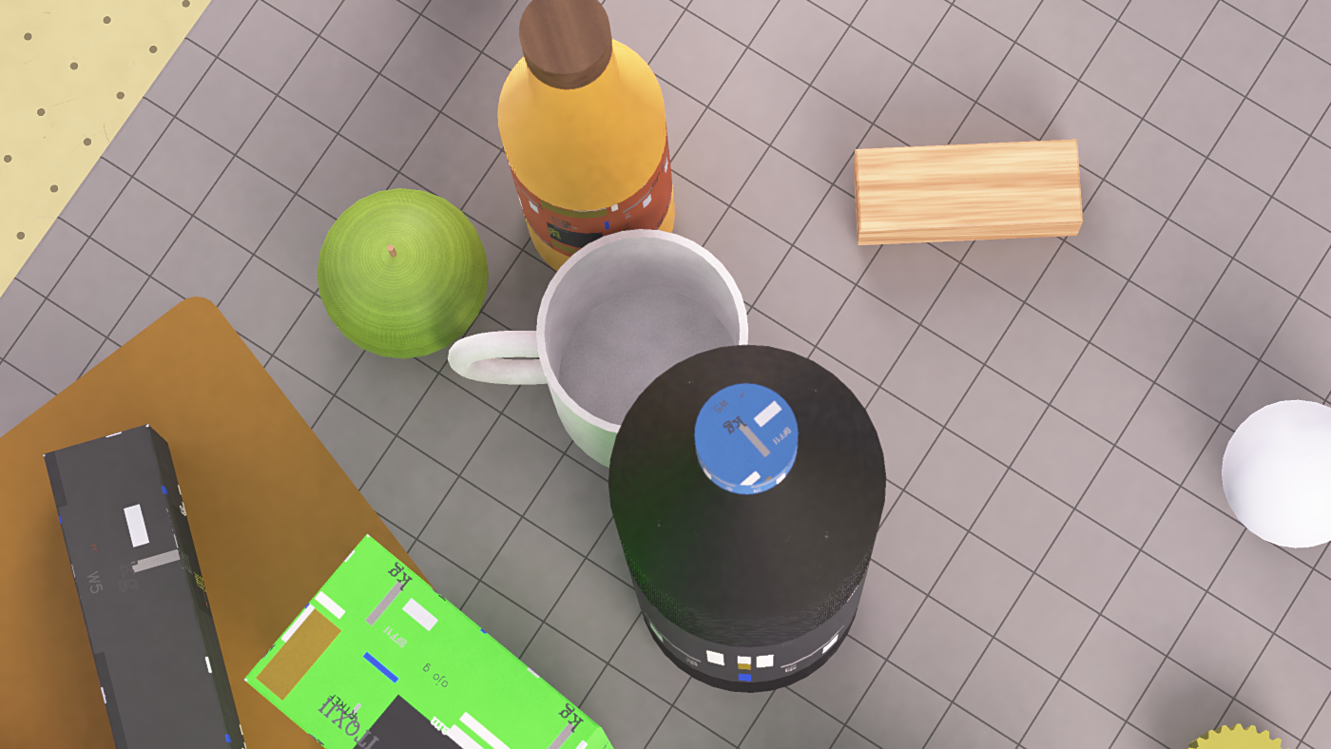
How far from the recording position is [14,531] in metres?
1.172

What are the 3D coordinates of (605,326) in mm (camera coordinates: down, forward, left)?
(-19, 1179, 24)

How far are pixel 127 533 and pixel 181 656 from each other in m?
0.052

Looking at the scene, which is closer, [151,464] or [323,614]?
[323,614]

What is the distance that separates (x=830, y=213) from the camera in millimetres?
1190

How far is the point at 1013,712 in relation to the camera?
114.6 centimetres

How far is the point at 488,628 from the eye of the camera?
1.159 metres

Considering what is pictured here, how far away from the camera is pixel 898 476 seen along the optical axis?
3.828 ft

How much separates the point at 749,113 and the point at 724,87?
0.015 m

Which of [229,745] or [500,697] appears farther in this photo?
[229,745]

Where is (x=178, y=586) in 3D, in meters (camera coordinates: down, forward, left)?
(0.081, 1.124, 0.186)

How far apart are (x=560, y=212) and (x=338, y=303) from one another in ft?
0.356

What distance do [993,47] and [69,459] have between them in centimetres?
40.5

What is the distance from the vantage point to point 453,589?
116.3 cm

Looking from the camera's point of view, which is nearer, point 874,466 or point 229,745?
point 874,466

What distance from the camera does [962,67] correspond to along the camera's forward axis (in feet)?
3.939

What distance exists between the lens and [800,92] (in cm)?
120.1
